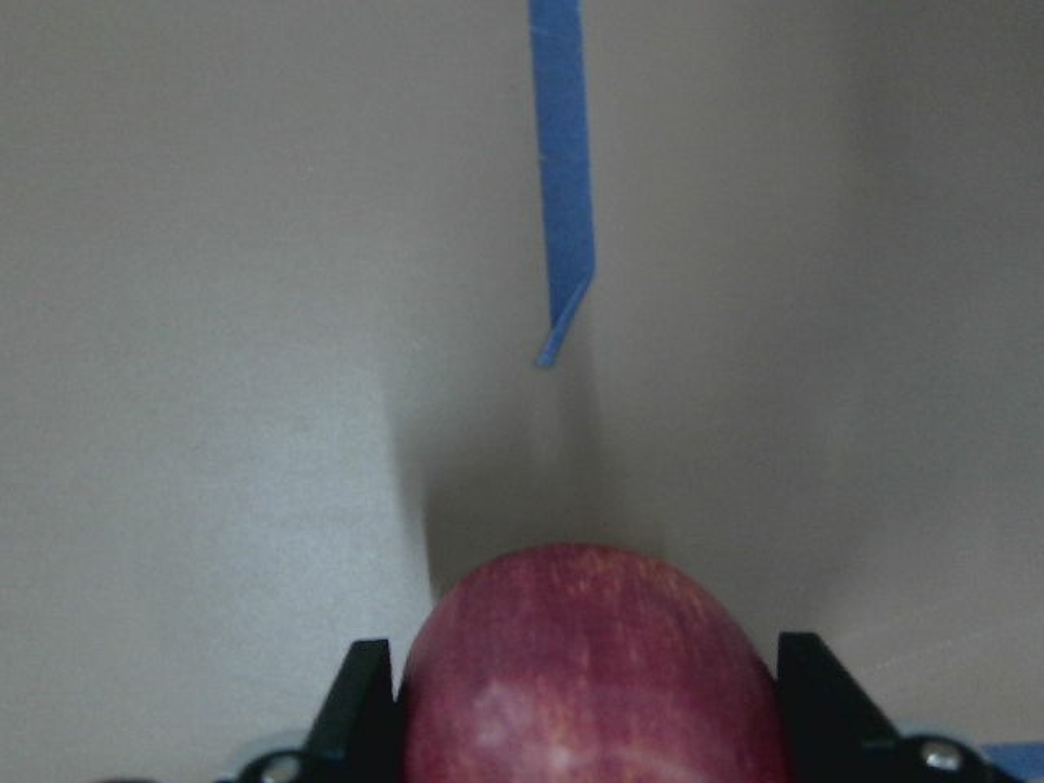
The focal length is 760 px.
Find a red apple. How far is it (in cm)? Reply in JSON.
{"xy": [575, 661], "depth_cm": 11.9}
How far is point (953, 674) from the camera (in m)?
0.17
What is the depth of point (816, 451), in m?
0.16
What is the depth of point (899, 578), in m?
0.16
